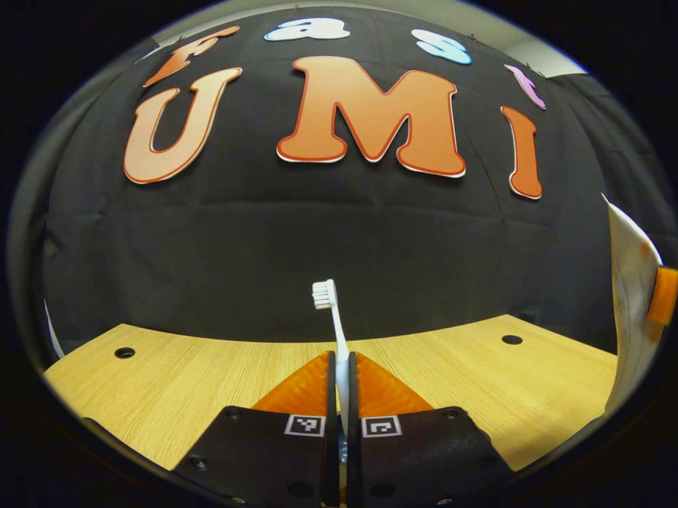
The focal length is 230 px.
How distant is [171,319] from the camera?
0.40 meters

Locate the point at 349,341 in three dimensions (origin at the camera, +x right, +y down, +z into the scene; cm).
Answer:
(2.4, 22.2, 47.2)

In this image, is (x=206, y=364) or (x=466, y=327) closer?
(x=206, y=364)

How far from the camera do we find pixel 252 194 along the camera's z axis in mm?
364

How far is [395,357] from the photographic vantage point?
394 millimetres

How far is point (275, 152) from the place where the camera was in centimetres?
34.9

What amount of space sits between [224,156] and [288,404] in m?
0.42

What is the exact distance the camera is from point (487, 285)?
18.80 inches

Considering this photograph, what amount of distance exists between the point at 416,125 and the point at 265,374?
1.972 feet

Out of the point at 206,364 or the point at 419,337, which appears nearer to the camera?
the point at 206,364

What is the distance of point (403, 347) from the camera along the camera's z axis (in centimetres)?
43.0

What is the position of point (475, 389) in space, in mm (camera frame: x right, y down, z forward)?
(220, 247, 250)

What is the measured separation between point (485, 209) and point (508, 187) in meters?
0.11

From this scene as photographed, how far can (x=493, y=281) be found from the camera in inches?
18.75

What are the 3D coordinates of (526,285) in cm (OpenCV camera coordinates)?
(56.9, 10.4, 50.5)

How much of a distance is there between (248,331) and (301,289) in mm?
168

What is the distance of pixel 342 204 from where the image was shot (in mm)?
389

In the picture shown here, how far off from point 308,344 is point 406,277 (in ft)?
0.87

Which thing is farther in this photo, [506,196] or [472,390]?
[506,196]

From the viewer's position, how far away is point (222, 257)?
0.39 metres

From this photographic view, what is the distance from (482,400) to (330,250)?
39.5cm
